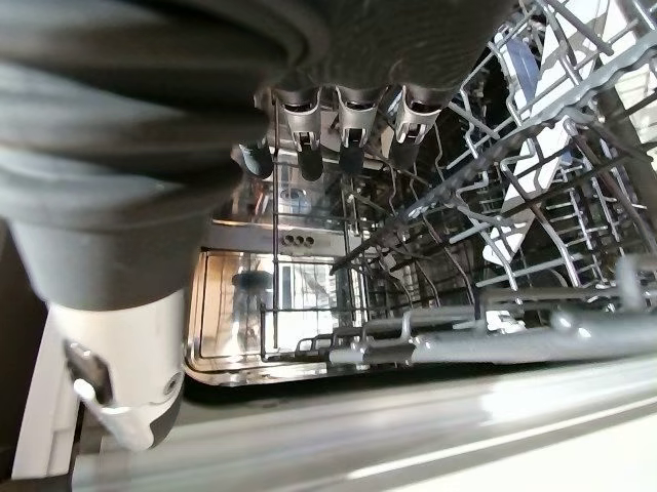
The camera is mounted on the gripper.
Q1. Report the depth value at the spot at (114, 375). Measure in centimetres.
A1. 6.5cm

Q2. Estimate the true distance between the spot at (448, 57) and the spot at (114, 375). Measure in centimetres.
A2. 8.9cm

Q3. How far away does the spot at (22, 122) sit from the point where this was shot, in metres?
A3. 0.041m

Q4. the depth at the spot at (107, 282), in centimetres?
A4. 5.4cm

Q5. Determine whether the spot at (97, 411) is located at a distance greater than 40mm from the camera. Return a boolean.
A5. true

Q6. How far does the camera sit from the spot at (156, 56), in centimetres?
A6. 4.0cm

